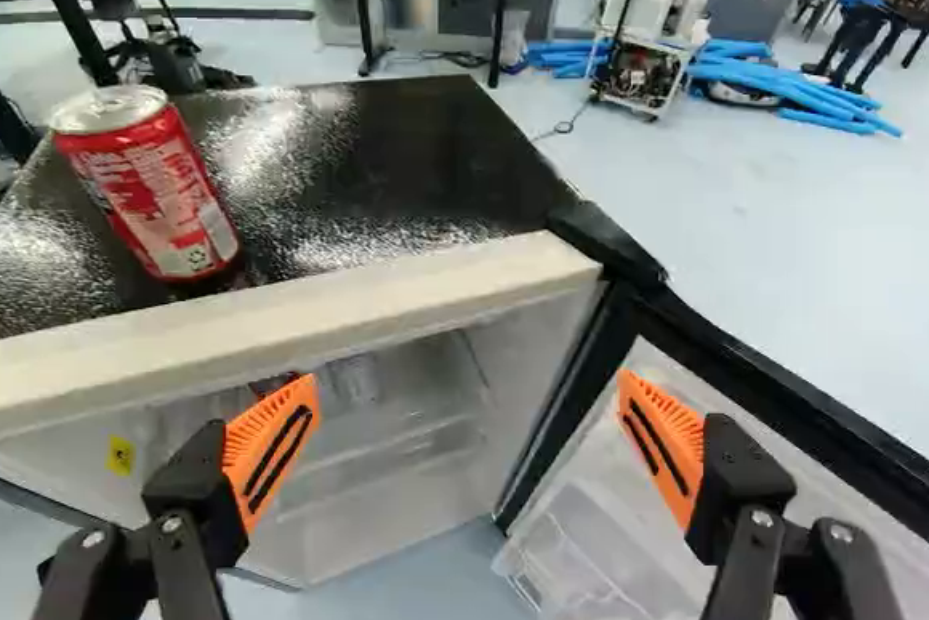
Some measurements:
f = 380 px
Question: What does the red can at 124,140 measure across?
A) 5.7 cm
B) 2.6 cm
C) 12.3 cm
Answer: A

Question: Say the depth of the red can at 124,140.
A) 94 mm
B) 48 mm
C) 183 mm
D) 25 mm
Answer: C

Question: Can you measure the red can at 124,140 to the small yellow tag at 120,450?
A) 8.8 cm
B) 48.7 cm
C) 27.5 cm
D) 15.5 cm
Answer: C

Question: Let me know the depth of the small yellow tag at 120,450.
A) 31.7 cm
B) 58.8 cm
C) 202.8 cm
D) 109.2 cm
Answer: A

